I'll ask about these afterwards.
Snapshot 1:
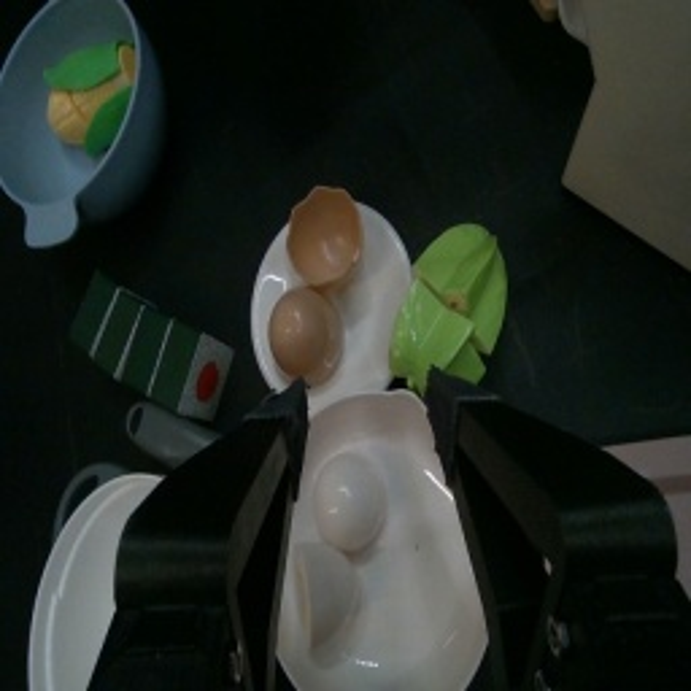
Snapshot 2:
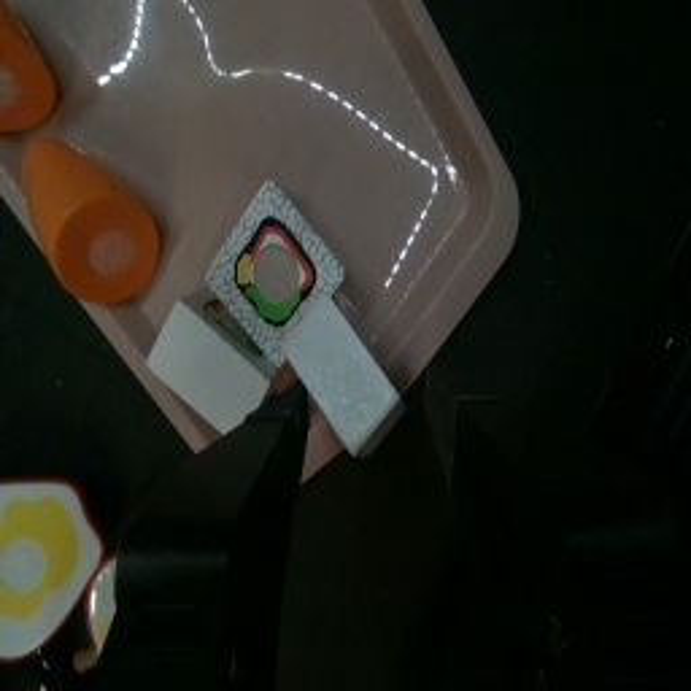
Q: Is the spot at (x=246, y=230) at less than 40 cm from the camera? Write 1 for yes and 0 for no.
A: 1
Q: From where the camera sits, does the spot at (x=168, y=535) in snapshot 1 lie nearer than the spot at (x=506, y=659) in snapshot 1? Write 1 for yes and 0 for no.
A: 1
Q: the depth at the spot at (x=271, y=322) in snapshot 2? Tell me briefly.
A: It's roughly 16.4 cm from the lens.
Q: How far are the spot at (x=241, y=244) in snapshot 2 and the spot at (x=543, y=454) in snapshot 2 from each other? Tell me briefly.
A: ~11.9 cm
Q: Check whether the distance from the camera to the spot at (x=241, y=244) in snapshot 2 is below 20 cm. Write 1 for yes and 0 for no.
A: 1
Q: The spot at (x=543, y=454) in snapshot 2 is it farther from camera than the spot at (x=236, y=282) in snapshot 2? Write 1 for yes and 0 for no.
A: 0
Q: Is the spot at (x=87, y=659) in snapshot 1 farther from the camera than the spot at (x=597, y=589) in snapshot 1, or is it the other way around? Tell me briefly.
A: That's the spot at (x=87, y=659) in snapshot 1.
